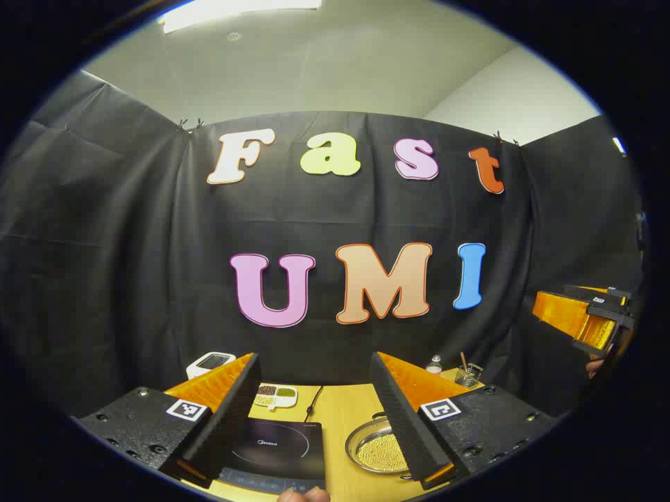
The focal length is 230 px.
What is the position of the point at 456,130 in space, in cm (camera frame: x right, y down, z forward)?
(60.6, -65.9, 81.3)

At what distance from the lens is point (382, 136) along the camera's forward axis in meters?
0.800

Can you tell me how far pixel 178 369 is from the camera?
25.12 inches

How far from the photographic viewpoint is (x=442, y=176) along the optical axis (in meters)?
0.794

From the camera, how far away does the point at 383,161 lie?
790 mm

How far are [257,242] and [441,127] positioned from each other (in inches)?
39.86

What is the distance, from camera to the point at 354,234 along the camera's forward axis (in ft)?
2.508

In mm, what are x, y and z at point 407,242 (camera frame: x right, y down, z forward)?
(259, -36, 767)

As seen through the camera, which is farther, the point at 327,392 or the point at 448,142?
the point at 448,142

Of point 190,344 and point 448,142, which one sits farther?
point 448,142

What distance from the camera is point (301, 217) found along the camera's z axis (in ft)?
2.505

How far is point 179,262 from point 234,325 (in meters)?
0.363

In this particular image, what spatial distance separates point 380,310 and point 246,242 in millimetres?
551

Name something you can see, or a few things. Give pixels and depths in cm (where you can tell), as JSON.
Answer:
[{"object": "flat black induction cooktop", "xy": [281, 450]}, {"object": "yellow wooden bench", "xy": [351, 411], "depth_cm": 56.2}, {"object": "pot", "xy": [373, 446]}]

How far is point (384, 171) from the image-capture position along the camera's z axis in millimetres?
787

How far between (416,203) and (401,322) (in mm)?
503

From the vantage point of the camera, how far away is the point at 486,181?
78.4cm
